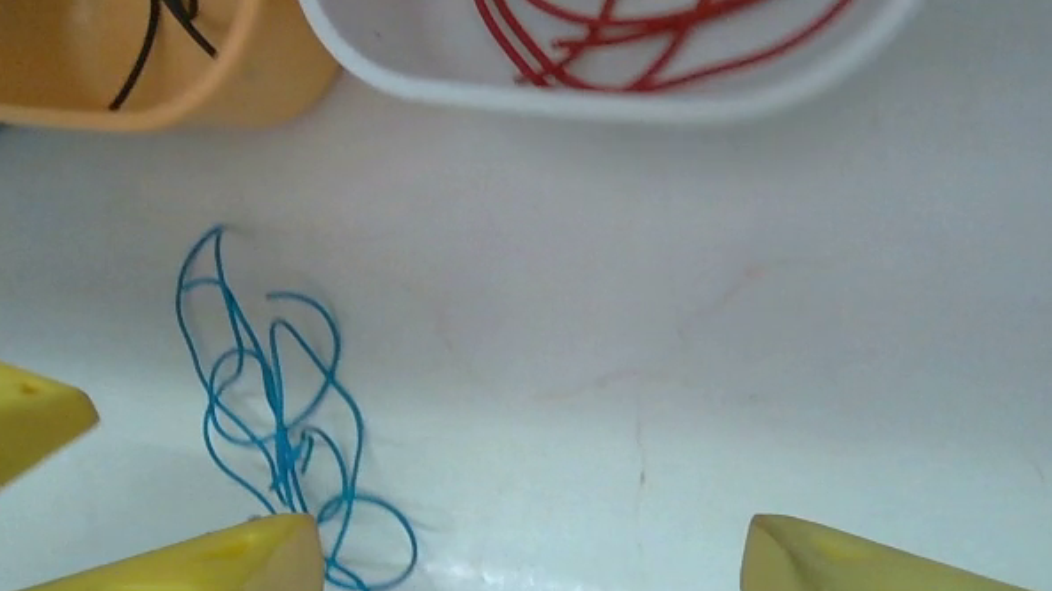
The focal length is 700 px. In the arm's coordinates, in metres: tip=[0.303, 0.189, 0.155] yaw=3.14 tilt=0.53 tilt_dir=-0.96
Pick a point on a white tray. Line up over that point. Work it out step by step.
White tray: at (634, 98)
Spot straight below the gripper: (669, 390)
Offset right in the image ≈ 0.000 m
Offset up in the image ≈ 0.079 m
Image right, in the arm's axes = (cos(yaw), sin(yaw)) = (cos(3.14), sin(3.14)) = (-1.000, 0.002)
Image up, in the arm's axes = (-sin(yaw), cos(yaw)) = (-0.002, -1.000)
Move = offset right × image right + offset up × image up = 0.000 × (-1.000, 0.002) + 0.079 × (-0.002, -1.000) = (0.000, -0.079) m
New position = tip + move = (0.303, 0.189) + (0.000, -0.079) = (0.303, 0.110) m
Length of the move = √(0.000² + (-0.079)²) = 0.079 m
Lined up already (within 0.02 m)? 0.079 ≥ 0.02, so no
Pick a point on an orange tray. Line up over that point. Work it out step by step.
Orange tray: at (66, 36)
Spot straight below the gripper: (669, 390)
Offset right in the image ≈ -0.245 m
Offset up in the image ≈ 0.136 m
Image right, in the arm's axes = (cos(yaw), sin(yaw)) = (cos(3.14), sin(3.14)) = (-1.000, 0.002)
Image up, in the arm's axes = (-sin(yaw), cos(yaw)) = (-0.002, -1.000)
Move = offset right × image right + offset up × image up = -0.245 × (-1.000, 0.002) + 0.136 × (-0.002, -1.000) = (0.245, -0.136) m
New position = tip + move = (0.303, 0.189) + (0.245, -0.136) = (0.548, 0.053) m
Length of the move = √(0.245² + (-0.136)²) = 0.280 m
Lined up already (within 0.02 m)? 0.280 ≥ 0.02, so no
